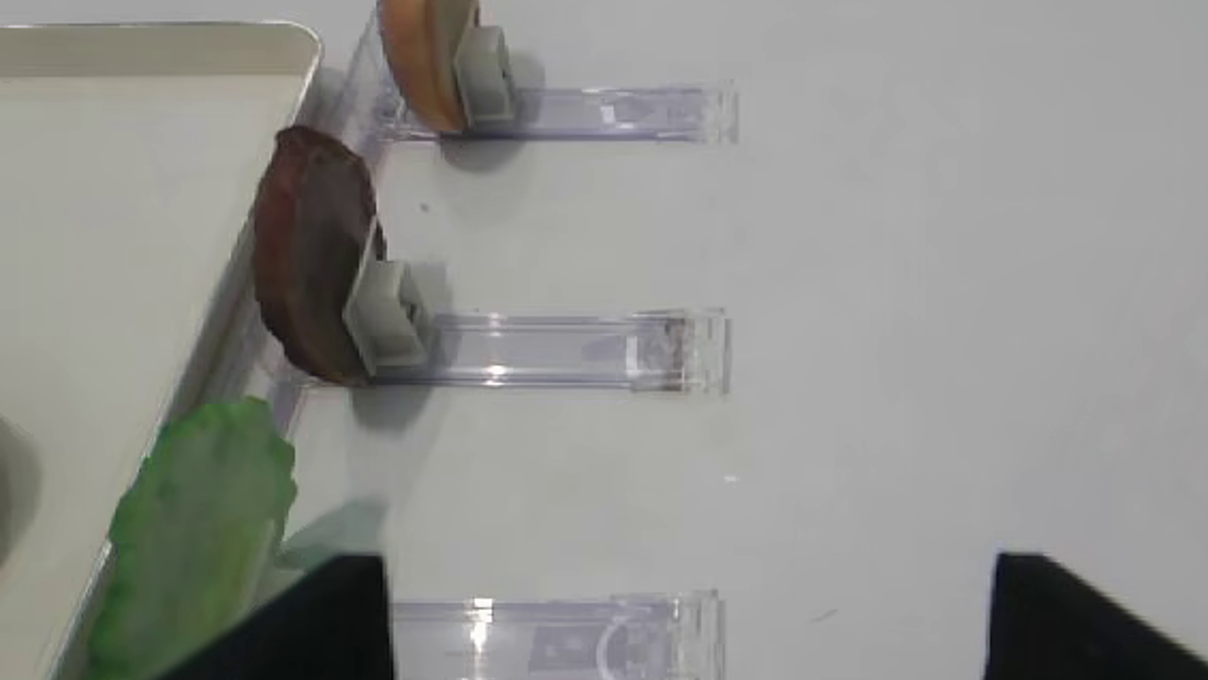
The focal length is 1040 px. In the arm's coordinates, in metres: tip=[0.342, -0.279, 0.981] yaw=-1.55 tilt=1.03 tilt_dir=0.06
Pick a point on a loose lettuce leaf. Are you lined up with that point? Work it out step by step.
Loose lettuce leaf: at (195, 535)
Spot straight below the gripper: below the image
Error right in the image ≈ -0.140 m
Error up in the image ≈ 0.090 m
Image right, in the arm's axes = (cos(yaw), sin(yaw)) = (cos(-1.55), sin(-1.55)) = (0.021, -1.000)
Image up, in the arm's axes = (-sin(yaw), cos(yaw)) = (1.000, 0.021)
Move = error right × image right + error up × image up = -0.140 × (0.021, -1.000) + 0.090 × (1.000, 0.021) = (0.087, 0.142) m
Goal = tip + move = (0.342, -0.279) + (0.087, 0.142) = (0.429, -0.137) m
Distance to move = √(0.087² + 0.142²) = 0.167 m
Lined up (within 0.02 m)? 0.167 ≥ 0.02, so no
